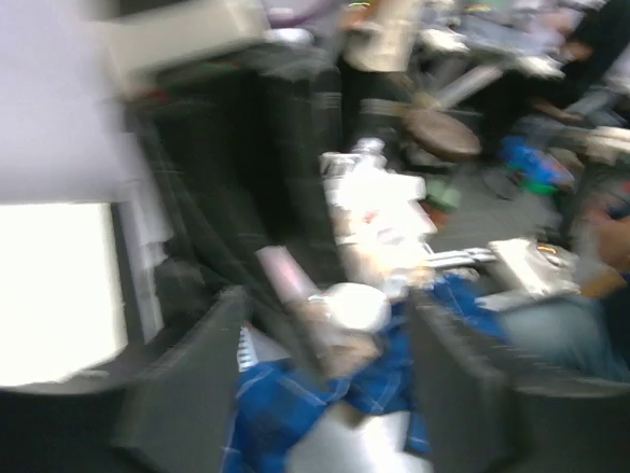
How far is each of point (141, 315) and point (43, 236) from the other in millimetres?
197

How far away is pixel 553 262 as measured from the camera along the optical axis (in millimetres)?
884

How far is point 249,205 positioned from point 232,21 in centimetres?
6.4

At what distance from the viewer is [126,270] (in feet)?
2.12

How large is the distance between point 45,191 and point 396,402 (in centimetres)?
67.3

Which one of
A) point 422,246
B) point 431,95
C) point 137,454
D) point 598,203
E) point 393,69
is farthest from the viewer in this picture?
point 431,95

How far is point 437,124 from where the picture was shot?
5.672 ft

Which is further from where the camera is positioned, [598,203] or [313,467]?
[598,203]

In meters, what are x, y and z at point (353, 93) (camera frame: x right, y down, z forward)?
(0.201, -0.738, 2.192)

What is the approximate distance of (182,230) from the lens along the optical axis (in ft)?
0.58

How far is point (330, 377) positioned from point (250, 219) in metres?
0.07

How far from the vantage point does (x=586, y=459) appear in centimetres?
4.5

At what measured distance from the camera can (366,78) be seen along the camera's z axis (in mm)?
2125

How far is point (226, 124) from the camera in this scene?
0.491 feet

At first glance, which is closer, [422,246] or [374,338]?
[374,338]

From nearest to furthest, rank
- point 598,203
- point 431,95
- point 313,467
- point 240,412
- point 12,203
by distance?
point 240,412 → point 313,467 → point 12,203 → point 598,203 → point 431,95

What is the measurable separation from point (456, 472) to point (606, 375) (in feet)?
3.22

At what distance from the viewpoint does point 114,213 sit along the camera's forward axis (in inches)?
28.19

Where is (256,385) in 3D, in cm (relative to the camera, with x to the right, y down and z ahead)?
(-7.0, 17.8, 50.3)

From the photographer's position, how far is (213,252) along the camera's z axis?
0.17 metres

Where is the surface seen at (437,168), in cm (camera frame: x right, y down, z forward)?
(63.5, -34.9, 217.2)

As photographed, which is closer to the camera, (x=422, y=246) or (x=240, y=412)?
(x=240, y=412)

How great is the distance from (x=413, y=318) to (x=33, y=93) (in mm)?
689
